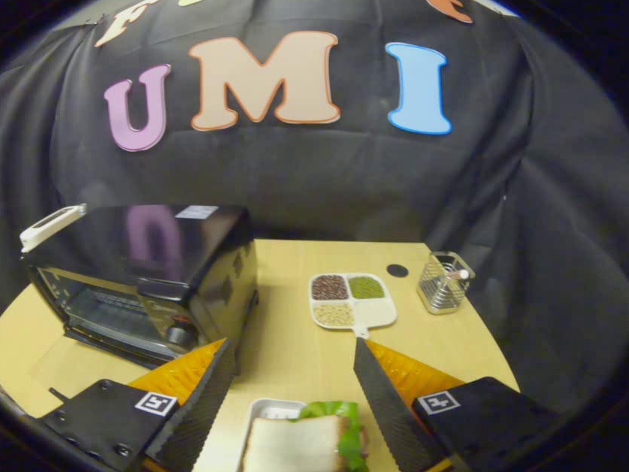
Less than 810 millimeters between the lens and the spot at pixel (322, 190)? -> yes
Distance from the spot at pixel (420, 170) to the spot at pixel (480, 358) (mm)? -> I get 506 millimeters.
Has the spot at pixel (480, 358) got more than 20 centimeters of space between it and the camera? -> yes
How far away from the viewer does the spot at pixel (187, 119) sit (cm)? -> 51.0 centimeters or so.
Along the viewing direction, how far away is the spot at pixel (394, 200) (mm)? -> I'd estimate 617 millimeters.
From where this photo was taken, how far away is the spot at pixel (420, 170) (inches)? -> Depth: 22.5 inches.
